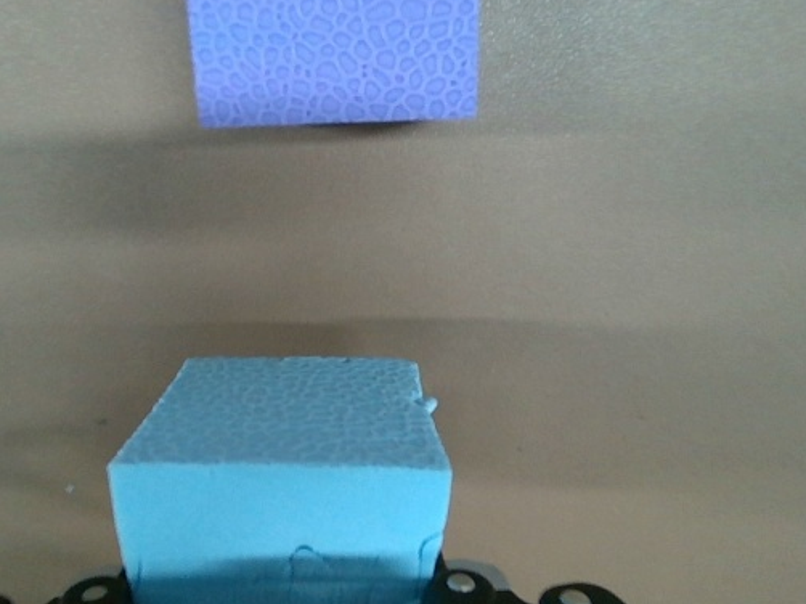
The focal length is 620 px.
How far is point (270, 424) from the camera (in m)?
0.123
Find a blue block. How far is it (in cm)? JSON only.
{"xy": [280, 489], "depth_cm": 10.7}
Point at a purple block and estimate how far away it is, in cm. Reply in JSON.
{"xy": [326, 23], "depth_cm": 12.3}
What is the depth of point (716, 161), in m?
0.184
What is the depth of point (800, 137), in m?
0.180
